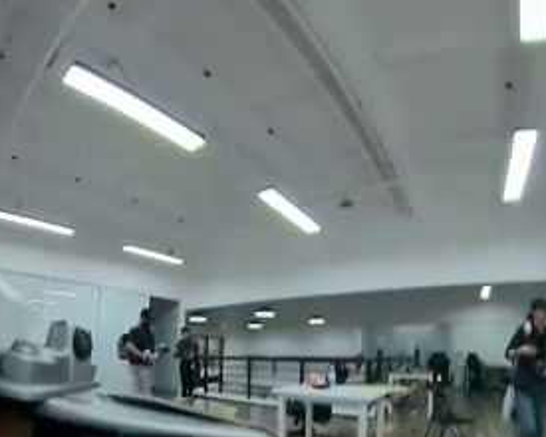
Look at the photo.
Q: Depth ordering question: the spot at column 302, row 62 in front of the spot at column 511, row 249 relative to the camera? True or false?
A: true
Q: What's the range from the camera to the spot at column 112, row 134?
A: 362 centimeters.
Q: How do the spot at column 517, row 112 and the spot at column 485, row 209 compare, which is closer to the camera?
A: Should be the spot at column 517, row 112.
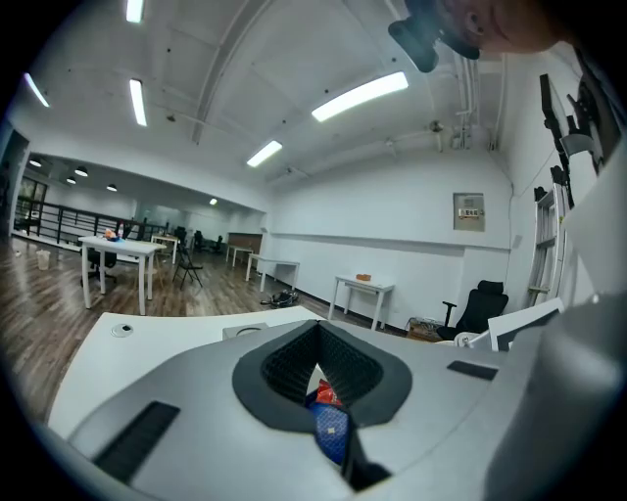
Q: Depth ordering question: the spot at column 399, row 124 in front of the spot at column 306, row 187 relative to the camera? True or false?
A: true
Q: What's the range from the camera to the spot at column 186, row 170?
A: 272 centimeters.
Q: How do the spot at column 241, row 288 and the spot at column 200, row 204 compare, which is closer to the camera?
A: Should be the spot at column 241, row 288.
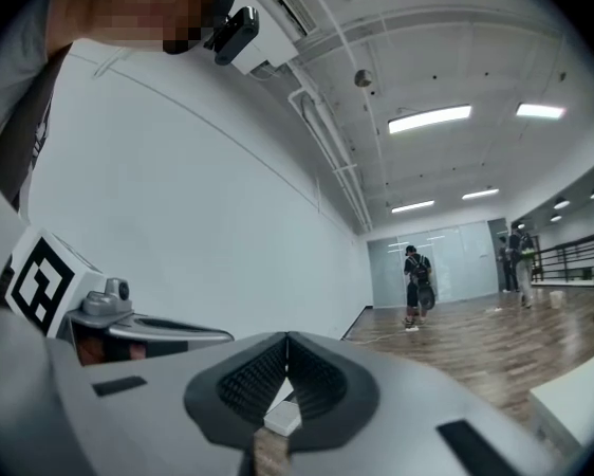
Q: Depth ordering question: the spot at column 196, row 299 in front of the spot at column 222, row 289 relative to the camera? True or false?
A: true
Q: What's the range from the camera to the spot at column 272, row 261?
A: 122 centimeters.
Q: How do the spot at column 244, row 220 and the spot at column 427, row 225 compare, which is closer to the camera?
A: Should be the spot at column 244, row 220.
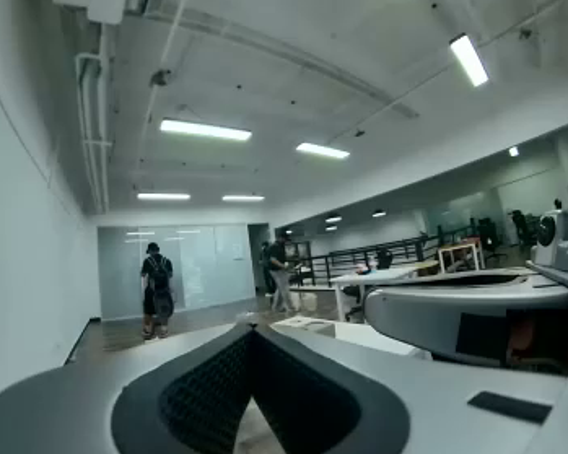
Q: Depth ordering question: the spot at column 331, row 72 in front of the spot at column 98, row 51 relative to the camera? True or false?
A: false
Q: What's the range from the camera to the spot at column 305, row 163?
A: 631 centimeters.
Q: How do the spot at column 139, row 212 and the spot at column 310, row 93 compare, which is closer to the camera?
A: Should be the spot at column 310, row 93.
